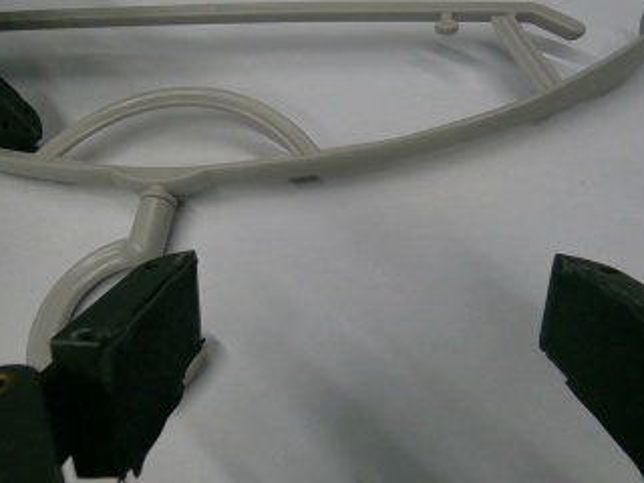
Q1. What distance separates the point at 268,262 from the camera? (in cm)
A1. 16.1 cm

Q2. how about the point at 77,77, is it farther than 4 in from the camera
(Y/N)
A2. Y

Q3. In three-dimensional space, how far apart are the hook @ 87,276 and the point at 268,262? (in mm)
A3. 68 mm

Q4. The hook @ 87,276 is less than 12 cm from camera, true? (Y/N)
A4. N

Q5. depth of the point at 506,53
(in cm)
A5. 21.4 cm

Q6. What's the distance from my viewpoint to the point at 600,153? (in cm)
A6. 17.5 cm

